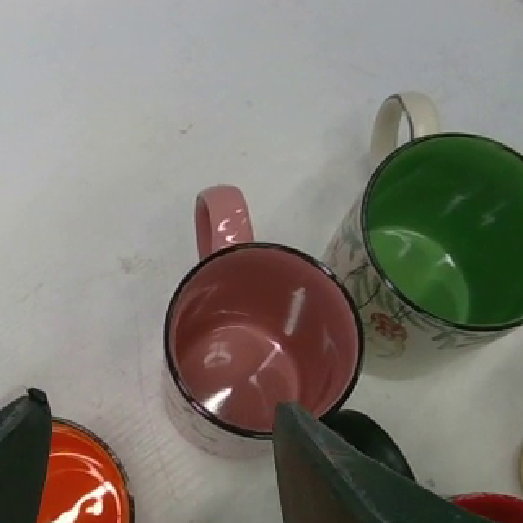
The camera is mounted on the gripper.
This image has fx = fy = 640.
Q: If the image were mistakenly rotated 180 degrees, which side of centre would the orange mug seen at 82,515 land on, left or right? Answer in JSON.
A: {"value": "right"}
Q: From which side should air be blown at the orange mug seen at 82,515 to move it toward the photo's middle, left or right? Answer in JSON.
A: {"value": "left"}
